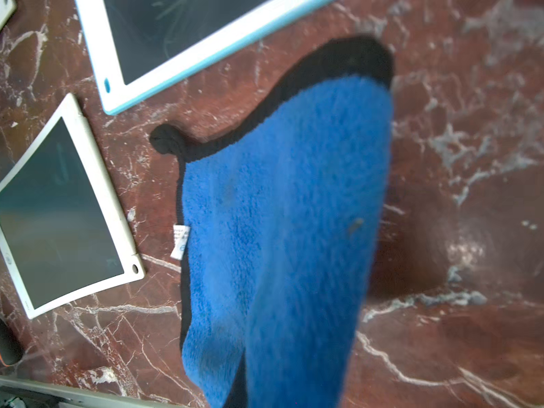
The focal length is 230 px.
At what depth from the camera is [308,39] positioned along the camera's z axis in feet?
0.387

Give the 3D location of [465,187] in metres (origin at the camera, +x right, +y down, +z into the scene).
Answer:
(0.087, -0.007, 0.105)

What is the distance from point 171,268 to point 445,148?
0.637 ft

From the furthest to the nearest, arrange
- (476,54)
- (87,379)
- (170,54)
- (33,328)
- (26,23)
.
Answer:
(33,328) → (87,379) → (26,23) → (170,54) → (476,54)

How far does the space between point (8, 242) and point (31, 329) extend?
0.119 meters

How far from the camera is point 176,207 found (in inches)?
6.65

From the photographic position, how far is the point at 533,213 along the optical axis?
98 mm

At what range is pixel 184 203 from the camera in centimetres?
15.7

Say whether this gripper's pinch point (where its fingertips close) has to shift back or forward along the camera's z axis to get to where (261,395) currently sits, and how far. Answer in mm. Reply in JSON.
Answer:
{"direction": "back", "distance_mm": 29}

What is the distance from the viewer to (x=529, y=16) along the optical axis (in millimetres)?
88

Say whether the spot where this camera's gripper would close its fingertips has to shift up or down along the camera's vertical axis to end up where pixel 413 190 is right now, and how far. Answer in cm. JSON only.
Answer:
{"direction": "up", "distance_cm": 5.6}

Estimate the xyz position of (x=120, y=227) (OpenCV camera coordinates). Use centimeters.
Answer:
(-12.9, 1.9, 19.3)

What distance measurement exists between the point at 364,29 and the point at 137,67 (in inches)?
5.77

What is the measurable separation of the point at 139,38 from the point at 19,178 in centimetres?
22.5

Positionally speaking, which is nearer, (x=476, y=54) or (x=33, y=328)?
(x=476, y=54)

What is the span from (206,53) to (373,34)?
0.303ft

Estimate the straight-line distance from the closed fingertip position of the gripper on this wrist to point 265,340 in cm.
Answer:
2.4

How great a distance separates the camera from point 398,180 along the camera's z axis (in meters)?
0.114

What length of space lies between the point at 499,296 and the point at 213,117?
0.174 m

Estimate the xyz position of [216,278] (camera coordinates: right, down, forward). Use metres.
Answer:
(-0.033, 0.040, 0.134)

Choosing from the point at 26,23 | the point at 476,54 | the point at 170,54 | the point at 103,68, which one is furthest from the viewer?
the point at 26,23

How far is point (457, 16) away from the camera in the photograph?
0.312 ft

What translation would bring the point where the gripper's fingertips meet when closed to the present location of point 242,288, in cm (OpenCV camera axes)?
(-1.4, -0.9, 2.3)

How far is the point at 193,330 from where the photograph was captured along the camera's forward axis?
14.9cm

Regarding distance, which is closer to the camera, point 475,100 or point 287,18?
point 475,100

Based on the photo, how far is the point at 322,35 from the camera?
0.115 metres

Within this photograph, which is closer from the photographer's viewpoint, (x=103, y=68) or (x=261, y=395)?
(x=261, y=395)
